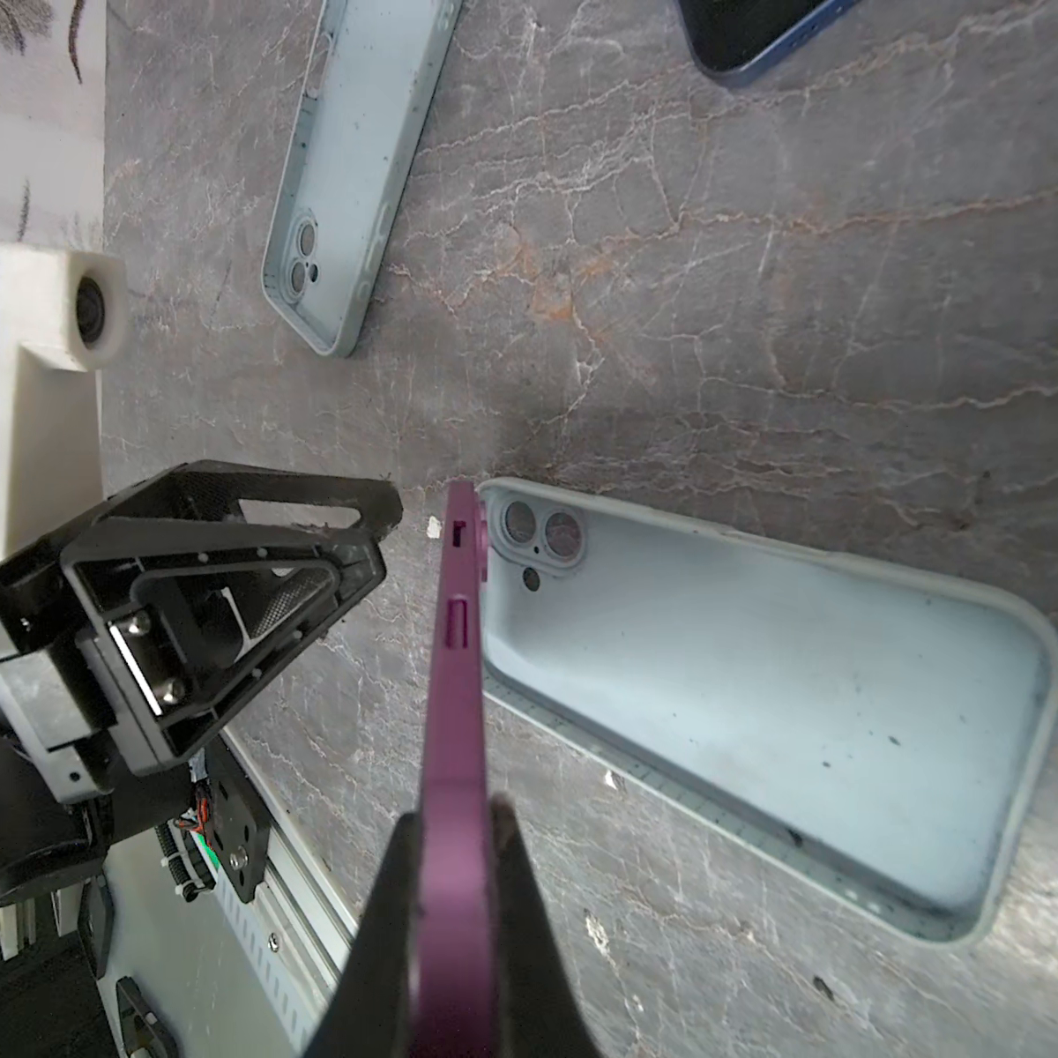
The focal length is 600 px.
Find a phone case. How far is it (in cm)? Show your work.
Location: (776, 697)
Edges: (713, 828), (783, 542)
Size in the image = √((783 - 713)² + (828 - 542)²) = 294 px
Actual size ≈ 7.9 cm
Distance from the camera = focal length × actual size / size in the image = 600 × 7.9 / 294 = 16.1 cm
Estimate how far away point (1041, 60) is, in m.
0.111
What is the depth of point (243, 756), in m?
0.390
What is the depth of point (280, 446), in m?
0.325
